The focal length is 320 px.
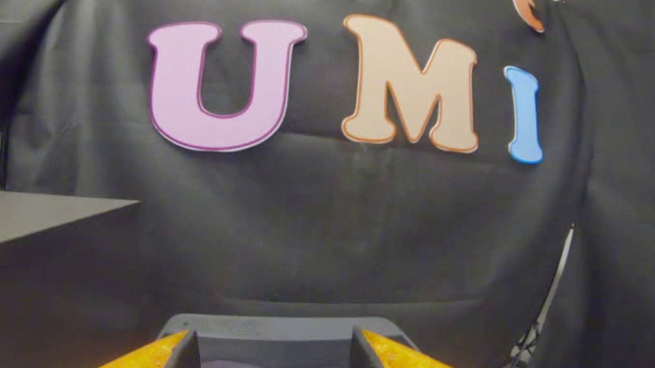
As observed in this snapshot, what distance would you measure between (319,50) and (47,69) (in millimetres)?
578

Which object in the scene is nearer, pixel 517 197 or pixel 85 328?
pixel 85 328

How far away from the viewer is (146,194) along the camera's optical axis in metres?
0.55

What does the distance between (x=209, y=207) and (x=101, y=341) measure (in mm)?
383

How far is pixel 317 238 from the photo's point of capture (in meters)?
0.61

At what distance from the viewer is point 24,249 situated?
0.394 feet

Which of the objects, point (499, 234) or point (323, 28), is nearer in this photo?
point (323, 28)

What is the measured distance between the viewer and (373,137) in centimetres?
59.0

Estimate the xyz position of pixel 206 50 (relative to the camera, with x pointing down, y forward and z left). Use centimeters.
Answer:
(-30.2, 53.5, 22.3)

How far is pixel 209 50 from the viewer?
0.54 metres

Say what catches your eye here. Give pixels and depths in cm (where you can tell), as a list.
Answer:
- black booth cloth (337, 236): 61.8 cm
- top-loading washing machine (278, 328)

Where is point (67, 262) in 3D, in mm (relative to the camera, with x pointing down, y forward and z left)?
(64, 173, 194)

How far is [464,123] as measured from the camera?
0.65m

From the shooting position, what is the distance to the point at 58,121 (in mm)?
462

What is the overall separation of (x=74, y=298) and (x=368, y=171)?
0.53 m

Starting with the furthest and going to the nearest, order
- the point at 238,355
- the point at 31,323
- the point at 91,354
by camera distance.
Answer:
the point at 238,355 → the point at 91,354 → the point at 31,323

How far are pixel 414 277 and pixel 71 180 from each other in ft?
2.53

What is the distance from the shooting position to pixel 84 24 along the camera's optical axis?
45.9 cm
